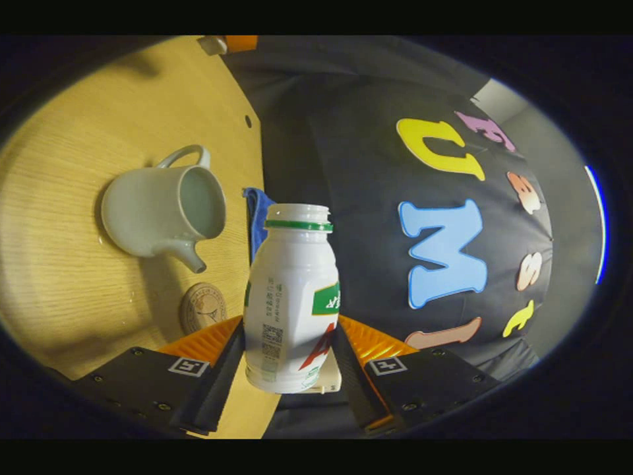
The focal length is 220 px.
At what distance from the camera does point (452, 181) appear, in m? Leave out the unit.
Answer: 0.546
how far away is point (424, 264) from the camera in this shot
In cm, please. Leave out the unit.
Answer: 51.1
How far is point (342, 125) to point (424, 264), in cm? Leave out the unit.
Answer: 52.1
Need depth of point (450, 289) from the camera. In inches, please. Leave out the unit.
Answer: 19.4
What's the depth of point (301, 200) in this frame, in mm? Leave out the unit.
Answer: 576
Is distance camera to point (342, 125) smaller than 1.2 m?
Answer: Yes
